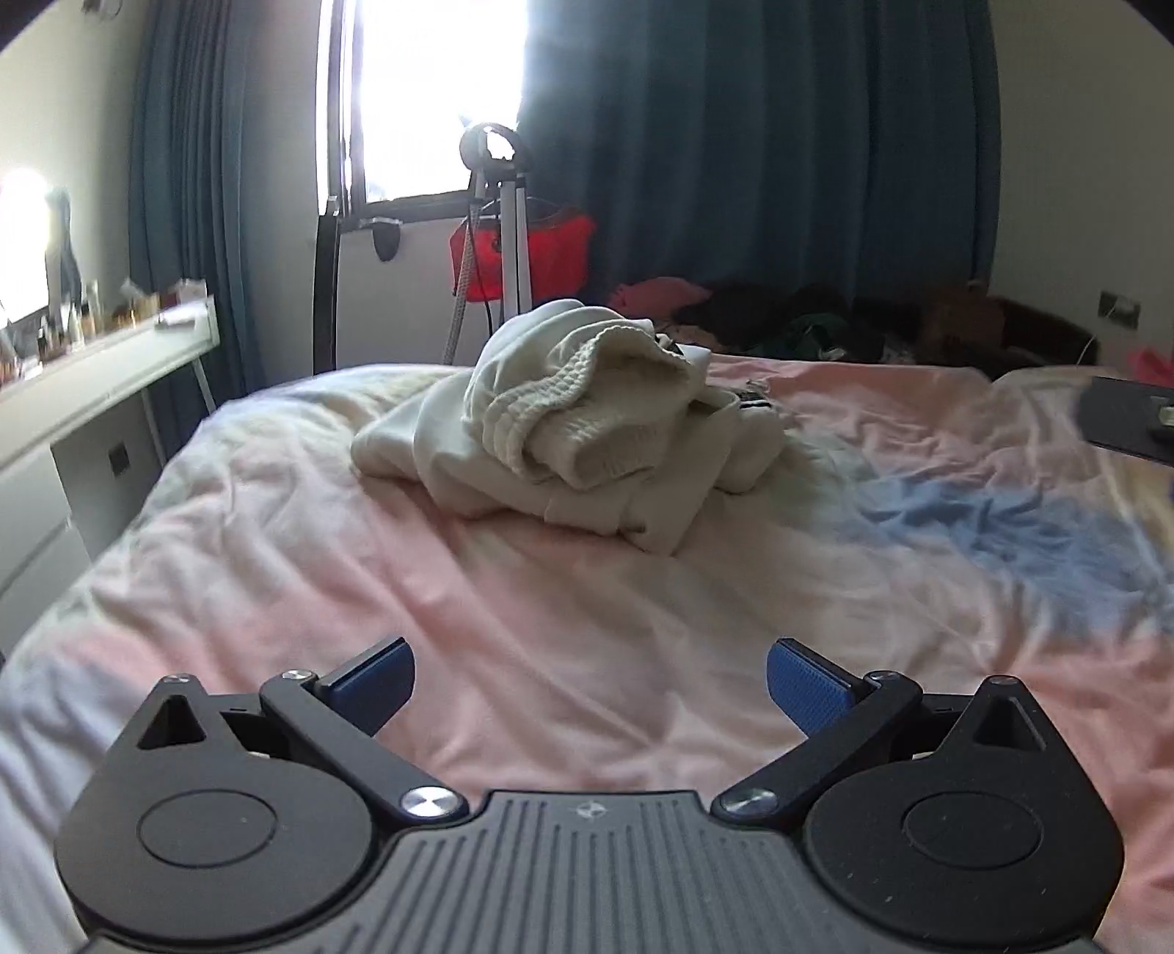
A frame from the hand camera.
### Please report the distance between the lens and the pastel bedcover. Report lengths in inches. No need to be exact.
16 in

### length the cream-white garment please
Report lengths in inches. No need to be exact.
13 in

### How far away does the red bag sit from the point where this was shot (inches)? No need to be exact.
47 in

